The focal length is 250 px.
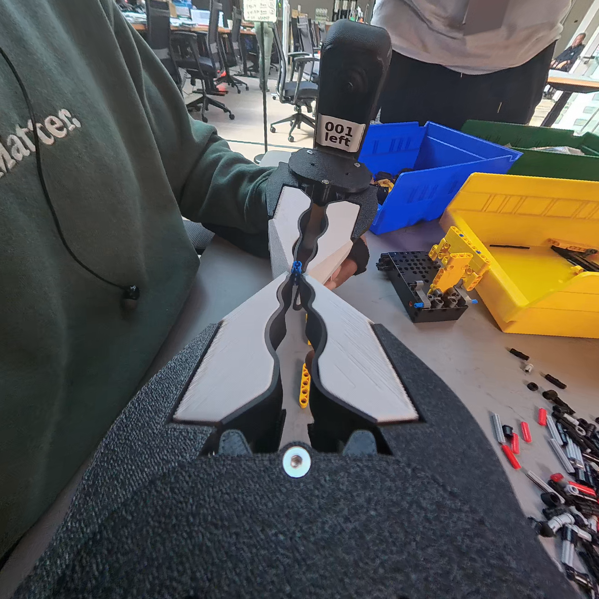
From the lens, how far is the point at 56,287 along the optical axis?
16.8cm

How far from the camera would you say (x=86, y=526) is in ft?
0.15

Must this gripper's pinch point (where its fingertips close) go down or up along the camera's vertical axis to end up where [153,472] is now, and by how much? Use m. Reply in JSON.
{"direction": "down", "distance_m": 0.051}

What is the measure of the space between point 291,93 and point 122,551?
3.51 meters

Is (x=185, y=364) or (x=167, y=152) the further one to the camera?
(x=167, y=152)

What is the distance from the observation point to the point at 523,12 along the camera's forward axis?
515 millimetres

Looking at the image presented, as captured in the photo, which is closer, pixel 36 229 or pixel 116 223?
pixel 36 229

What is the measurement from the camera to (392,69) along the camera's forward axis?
613 mm

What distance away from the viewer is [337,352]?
8.3 cm

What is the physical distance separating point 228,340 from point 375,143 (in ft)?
1.87

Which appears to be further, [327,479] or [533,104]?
[533,104]

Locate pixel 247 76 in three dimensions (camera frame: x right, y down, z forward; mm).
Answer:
(-987, -4236, 4776)

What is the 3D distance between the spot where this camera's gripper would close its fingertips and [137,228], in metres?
0.17

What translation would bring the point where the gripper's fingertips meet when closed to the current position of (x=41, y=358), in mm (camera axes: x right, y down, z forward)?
(-160, 51, 3)

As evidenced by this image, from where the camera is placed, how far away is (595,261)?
389mm

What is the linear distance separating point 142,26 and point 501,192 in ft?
11.99

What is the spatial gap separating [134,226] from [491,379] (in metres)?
0.37

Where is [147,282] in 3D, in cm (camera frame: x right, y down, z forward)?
(-14.4, -1.6, 23.8)

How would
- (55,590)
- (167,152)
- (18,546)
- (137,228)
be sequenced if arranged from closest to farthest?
(55,590), (18,546), (137,228), (167,152)

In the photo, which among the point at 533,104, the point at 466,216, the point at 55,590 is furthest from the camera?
the point at 533,104

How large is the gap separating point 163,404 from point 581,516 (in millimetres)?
282

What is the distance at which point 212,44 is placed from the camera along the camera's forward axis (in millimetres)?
2944

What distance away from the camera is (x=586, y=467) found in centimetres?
19.6

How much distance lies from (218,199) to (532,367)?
1.357 feet

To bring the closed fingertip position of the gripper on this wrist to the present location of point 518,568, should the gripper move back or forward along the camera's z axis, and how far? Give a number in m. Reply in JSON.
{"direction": "back", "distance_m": 0.114}

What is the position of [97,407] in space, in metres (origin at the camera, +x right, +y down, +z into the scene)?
(-0.151, 0.081, 0.187)

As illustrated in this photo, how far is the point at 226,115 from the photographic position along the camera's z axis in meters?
3.50
